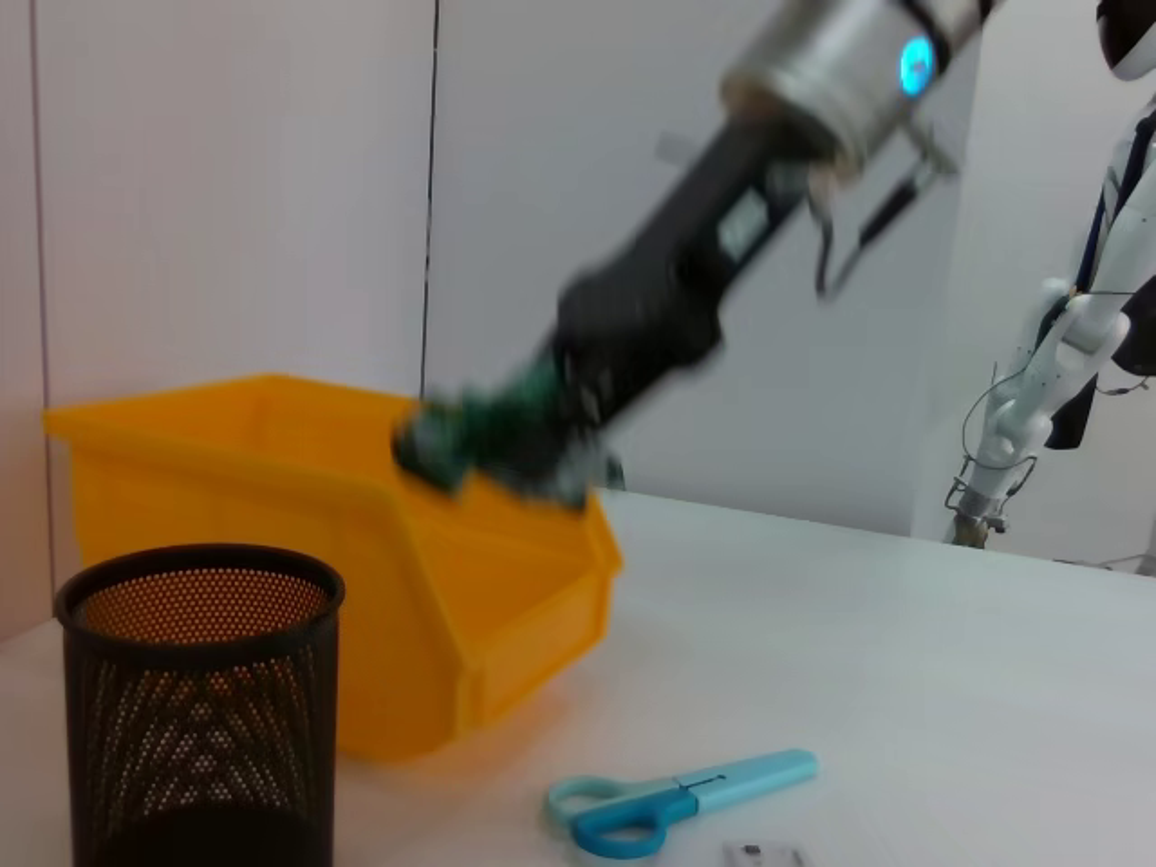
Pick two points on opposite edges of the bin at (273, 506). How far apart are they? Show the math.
Real size ≈ 24.1 cm
Edge pixels: (53, 409), (558, 671)
Size in the image = sqrt((558 - 53)^2 + (671 - 409)^2) = 569 px
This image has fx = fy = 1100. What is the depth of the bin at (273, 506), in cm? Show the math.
Depth = focal length * real size / size in the image = 1100 * 24.1 / 569 = 46.6 cm
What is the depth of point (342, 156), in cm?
75.0
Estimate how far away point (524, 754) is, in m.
0.46
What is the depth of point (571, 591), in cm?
46.9
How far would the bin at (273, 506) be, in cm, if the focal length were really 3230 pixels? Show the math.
Depth = focal length * real size / size in the image = 3230 * 24.1 / 569 = 136.8 cm
